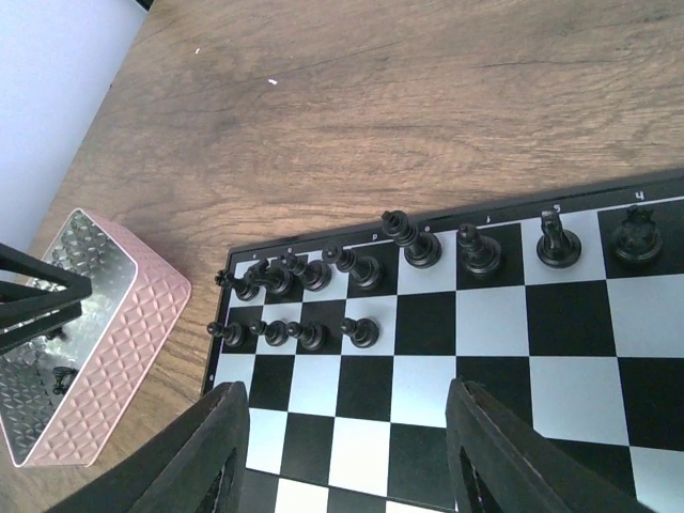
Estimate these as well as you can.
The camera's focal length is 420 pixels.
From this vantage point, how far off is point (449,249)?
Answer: Approx. 21 cm.
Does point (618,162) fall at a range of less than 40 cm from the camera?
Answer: Yes.
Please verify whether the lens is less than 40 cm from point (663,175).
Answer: Yes.
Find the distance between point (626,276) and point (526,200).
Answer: Approx. 6 cm.
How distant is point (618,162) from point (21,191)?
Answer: Approx. 74 cm.
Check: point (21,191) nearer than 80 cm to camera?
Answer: Yes.
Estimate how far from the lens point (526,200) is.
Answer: Approx. 20 cm.
